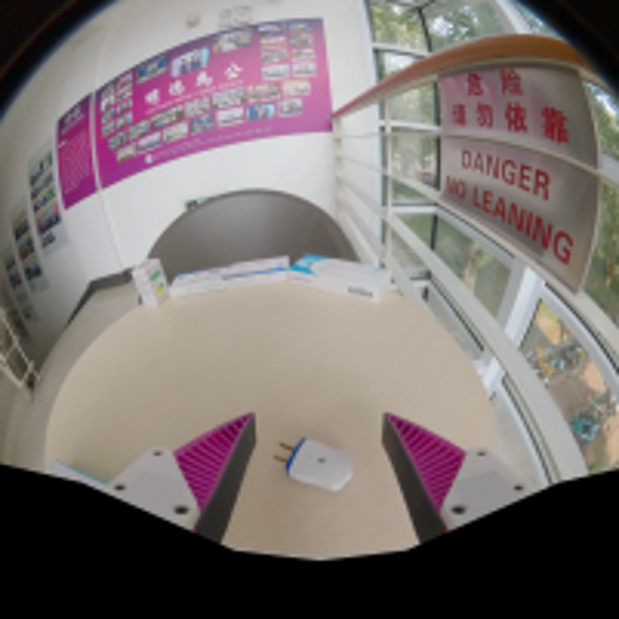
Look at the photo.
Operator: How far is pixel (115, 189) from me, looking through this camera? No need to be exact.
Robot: 1840 mm
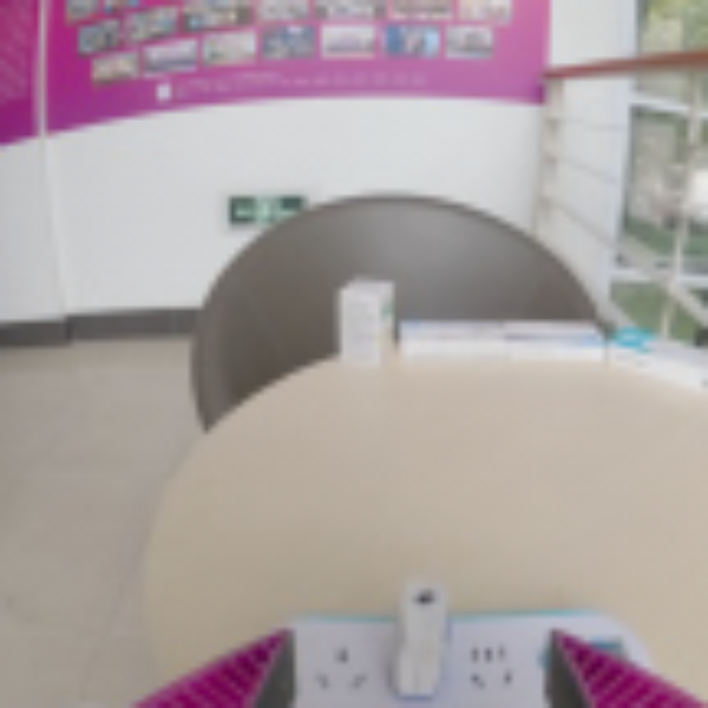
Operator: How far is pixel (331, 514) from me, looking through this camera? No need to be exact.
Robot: 367 mm
